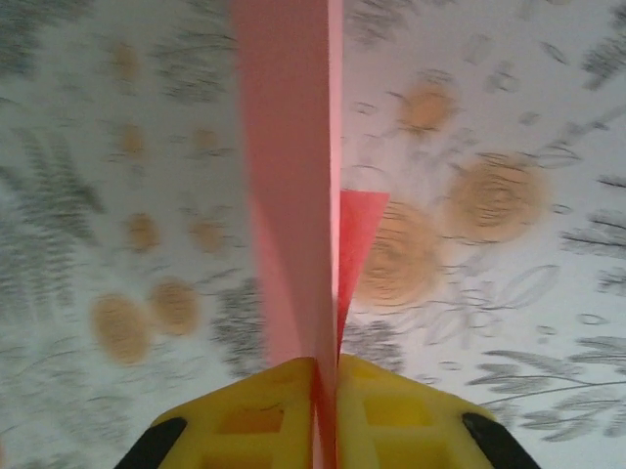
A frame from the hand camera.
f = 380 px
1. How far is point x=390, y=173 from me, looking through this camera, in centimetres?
about 13.6 centimetres
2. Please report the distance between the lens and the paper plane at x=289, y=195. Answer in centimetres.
about 15.2 centimetres
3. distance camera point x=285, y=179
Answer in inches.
about 6.0 inches
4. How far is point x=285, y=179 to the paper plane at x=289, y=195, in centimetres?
about 0.7 centimetres
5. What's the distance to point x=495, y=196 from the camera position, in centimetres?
about 12.5 centimetres
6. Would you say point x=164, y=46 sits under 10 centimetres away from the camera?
nope
